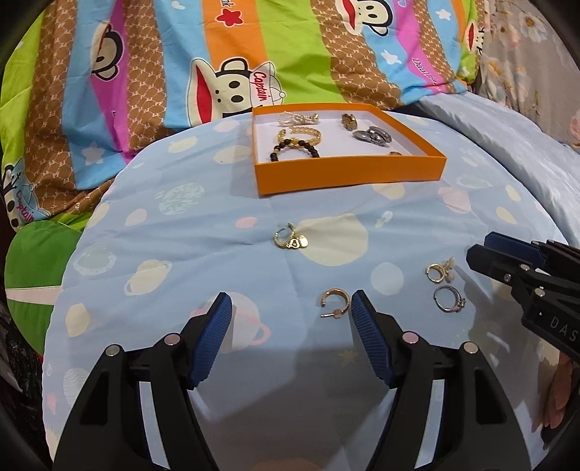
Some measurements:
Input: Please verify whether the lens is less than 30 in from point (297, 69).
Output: Yes
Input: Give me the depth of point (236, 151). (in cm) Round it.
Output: 27
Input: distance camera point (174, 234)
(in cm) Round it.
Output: 18
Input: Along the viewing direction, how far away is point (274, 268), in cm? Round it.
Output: 15
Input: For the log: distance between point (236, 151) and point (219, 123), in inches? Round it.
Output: 6
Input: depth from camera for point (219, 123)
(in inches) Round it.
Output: 14
